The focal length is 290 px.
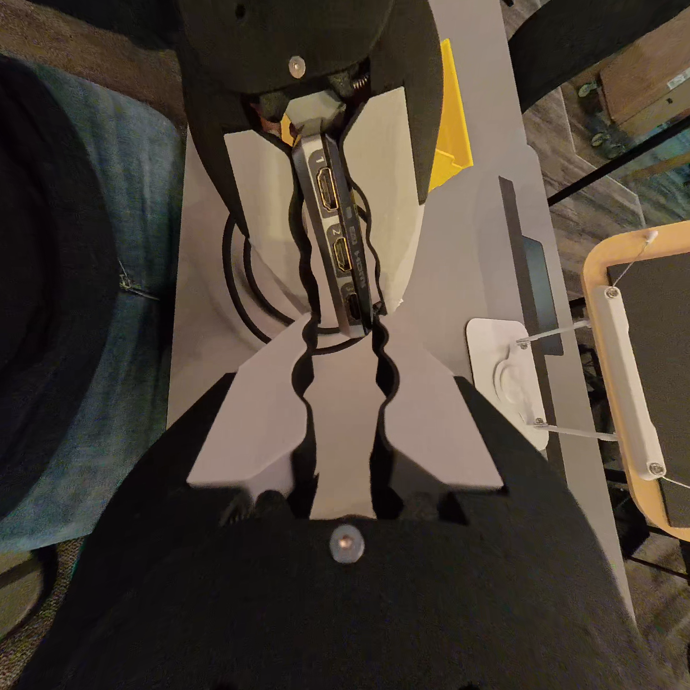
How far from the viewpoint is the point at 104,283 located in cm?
25.5

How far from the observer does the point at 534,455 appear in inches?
2.73

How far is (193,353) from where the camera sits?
280 mm

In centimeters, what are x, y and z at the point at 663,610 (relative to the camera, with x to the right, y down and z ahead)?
(206.2, 171.8, 187.6)

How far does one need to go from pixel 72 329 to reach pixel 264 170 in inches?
8.77

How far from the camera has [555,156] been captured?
245.9 cm

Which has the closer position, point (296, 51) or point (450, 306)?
point (296, 51)

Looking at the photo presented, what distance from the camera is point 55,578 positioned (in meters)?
0.677

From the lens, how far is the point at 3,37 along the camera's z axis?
850 millimetres

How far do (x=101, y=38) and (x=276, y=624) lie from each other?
1.639 metres

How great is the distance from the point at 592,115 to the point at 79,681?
4.726 meters

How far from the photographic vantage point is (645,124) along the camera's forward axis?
2.740 m

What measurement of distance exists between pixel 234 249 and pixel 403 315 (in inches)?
9.27

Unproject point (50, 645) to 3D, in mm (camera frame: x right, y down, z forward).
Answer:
(-42, 43, 42)

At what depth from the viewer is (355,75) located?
10.8 cm

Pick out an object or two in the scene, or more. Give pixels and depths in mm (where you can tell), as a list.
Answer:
- black cable [230,275]
- wood-framed dark panel [642,354]: 323 mm
- switch [336,231]: 122 mm

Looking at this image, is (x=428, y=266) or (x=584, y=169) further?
(x=584, y=169)

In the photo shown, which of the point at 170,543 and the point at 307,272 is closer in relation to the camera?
the point at 170,543
